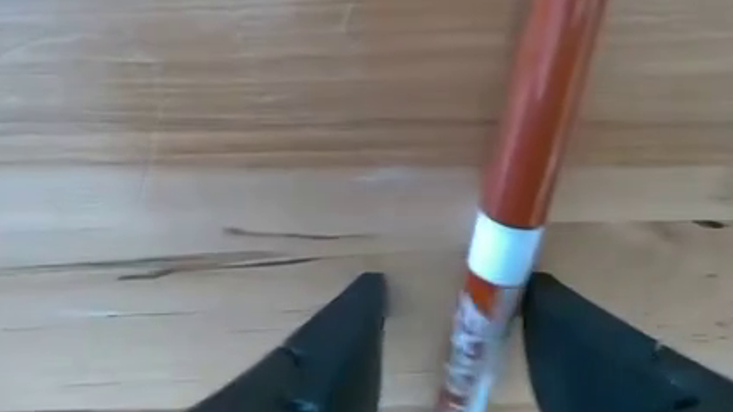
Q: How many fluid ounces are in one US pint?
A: 16 fluid ounces
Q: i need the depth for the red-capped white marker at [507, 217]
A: about 8.8 centimetres
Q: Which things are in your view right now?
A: A marker, a wooden surface and my two dark gripper fingers.
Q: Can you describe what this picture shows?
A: A slightly blurry close-up shows a reddish-orange marker with a white band between two dark gripper fingers, over a wooden surface with visible grain.
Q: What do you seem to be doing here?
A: I seem to be picking up or placing a marker.
